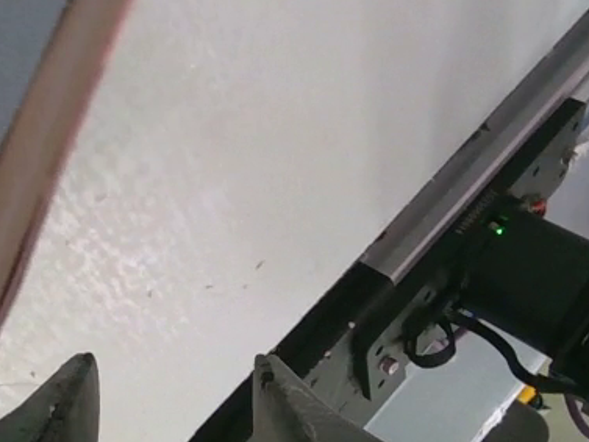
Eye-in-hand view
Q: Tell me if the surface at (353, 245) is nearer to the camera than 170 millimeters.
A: no
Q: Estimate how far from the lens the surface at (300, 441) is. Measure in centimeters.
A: Its depth is about 9.1 centimeters.
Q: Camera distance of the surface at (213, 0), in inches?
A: I'd estimate 6.5 inches.
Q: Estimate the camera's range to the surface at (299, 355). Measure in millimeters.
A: That's 318 millimeters.
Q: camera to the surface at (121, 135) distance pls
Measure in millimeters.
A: Maybe 159 millimeters.
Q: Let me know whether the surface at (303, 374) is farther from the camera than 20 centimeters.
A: yes
